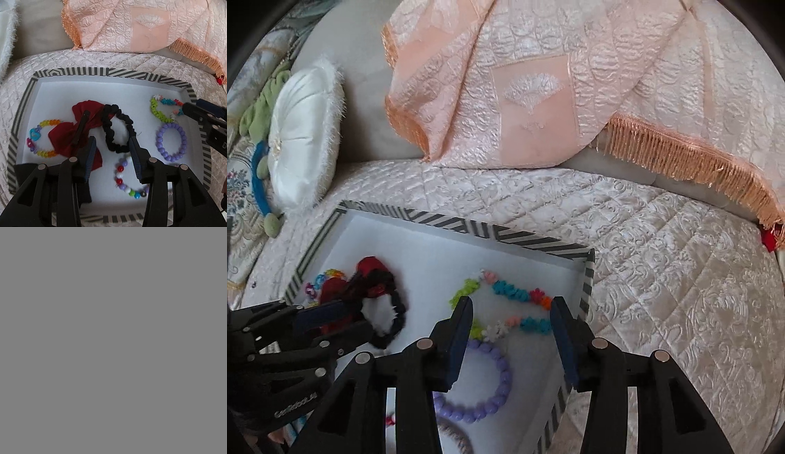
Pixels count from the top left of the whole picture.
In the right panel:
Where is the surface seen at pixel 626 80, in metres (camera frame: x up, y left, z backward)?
(0.157, -0.112, -0.134)

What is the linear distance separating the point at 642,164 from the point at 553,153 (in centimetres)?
10.8

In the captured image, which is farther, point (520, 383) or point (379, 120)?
point (379, 120)

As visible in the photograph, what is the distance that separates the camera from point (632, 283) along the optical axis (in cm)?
16.7

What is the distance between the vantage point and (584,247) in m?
0.152

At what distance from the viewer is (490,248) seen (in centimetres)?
19.7

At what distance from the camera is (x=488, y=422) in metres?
0.117

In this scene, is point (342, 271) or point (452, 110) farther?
point (452, 110)

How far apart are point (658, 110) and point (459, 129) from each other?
25.3 cm

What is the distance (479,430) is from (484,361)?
0.187 feet

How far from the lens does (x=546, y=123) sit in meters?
0.206

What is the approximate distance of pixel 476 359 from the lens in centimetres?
14.6

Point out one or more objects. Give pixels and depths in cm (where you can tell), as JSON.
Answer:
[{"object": "flower bracelet", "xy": [506, 300]}, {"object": "quilted cover", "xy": [663, 279], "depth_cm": 16.2}, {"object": "white cushion", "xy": [304, 140]}]

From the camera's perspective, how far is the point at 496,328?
0.157 m

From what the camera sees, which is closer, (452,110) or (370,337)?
(370,337)

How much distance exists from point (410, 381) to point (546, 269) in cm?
14.3

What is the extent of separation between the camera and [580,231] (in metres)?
0.206

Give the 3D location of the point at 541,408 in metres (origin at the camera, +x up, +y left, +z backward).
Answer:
(-0.113, -0.023, -0.120)
